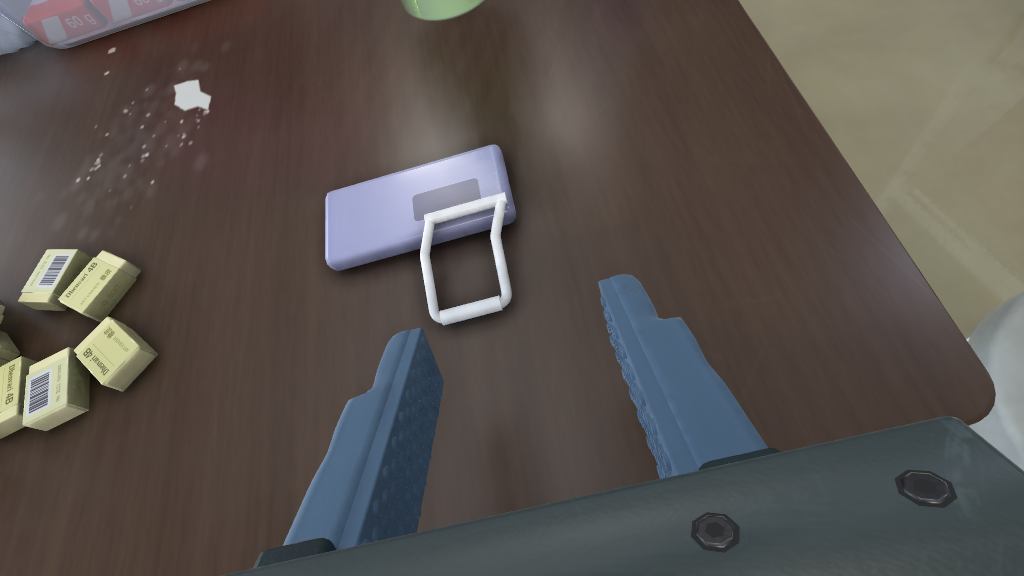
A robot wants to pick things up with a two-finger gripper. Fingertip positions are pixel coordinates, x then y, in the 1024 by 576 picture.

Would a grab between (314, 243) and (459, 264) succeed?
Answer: Yes

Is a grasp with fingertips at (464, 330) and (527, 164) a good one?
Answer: No

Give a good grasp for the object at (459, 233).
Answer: [[460, 130], [466, 278]]

